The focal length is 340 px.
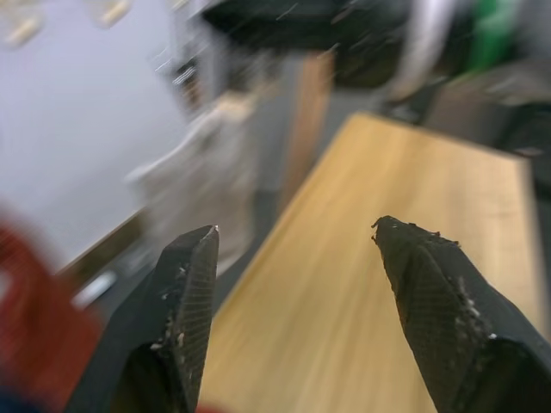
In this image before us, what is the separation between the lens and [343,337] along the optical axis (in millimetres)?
307

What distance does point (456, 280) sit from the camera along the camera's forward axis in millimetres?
66

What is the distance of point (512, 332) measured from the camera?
5.7 centimetres

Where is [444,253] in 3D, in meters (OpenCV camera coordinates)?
(0.037, 0.011, 0.073)

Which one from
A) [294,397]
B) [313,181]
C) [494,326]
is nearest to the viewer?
[494,326]

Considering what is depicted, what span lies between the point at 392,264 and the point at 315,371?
0.23 meters

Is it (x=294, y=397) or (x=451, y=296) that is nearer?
(x=451, y=296)

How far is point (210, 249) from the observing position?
0.09 meters

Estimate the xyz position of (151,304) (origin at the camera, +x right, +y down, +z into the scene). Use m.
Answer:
(-0.023, 0.019, 0.063)

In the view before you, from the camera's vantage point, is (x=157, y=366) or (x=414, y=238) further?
(x=414, y=238)

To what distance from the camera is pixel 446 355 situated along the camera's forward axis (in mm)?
66

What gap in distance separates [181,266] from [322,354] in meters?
0.26

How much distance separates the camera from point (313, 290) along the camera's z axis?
13.35 inches

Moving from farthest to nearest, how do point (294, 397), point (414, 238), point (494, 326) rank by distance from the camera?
point (294, 397) → point (414, 238) → point (494, 326)

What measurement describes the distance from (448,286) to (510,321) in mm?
11

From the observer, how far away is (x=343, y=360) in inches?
11.51

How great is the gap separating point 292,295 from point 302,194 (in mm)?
147

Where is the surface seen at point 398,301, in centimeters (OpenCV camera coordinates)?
(3.4, 2.7, 9.2)

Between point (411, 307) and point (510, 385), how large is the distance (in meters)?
0.03

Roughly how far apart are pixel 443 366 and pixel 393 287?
0.098ft

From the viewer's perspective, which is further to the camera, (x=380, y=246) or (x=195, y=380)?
(x=380, y=246)

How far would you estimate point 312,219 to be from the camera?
1.335 ft

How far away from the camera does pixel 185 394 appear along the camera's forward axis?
64mm
